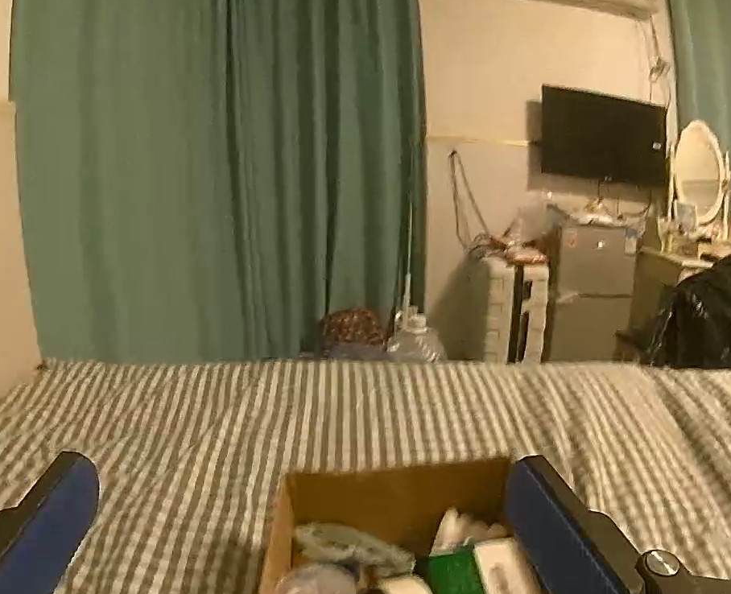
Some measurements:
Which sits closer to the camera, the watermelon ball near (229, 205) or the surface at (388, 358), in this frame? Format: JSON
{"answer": null}

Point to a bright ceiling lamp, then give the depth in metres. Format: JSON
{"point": null, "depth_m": null}

